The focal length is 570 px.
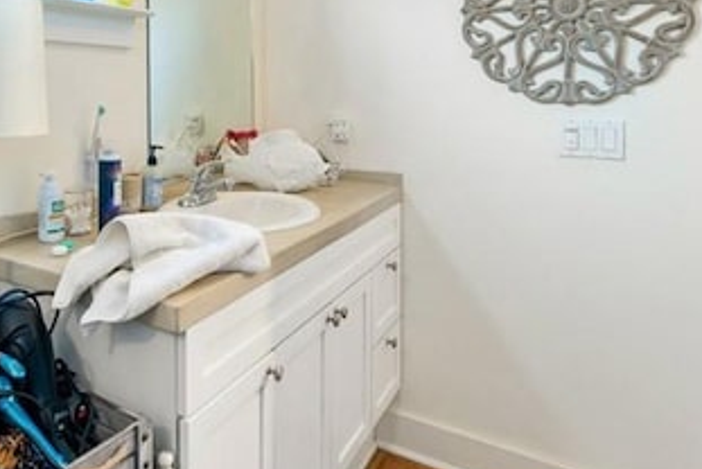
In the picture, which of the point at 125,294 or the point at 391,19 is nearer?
the point at 125,294

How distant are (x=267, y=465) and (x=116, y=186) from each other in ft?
2.37

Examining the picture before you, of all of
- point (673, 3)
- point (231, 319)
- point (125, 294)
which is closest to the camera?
point (125, 294)

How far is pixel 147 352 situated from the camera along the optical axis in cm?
98

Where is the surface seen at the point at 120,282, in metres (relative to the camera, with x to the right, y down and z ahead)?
(-0.39, 0.08, 0.92)

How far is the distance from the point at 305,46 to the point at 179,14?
0.56 metres

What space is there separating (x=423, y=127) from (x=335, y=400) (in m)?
0.94

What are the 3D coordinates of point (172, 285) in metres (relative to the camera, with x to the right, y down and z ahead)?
(-0.30, 0.08, 0.93)

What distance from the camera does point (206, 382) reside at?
3.39ft

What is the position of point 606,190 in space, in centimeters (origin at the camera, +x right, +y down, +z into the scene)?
(71, -15, 189)

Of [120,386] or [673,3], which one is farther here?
[673,3]

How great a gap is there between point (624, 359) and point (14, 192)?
1.77 m

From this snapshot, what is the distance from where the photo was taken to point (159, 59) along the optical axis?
1.62 m

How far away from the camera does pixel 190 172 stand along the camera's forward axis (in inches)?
71.1

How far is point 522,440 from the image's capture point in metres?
2.11

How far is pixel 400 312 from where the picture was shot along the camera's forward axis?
7.08 feet

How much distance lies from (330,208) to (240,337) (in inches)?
24.6

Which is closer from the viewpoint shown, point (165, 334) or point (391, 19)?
point (165, 334)

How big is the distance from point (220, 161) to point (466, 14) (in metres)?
0.93

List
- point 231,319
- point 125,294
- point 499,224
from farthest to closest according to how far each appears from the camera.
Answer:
point 499,224 → point 231,319 → point 125,294

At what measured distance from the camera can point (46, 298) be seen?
3.46 ft

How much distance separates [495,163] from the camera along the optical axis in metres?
1.97

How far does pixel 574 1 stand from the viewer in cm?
176
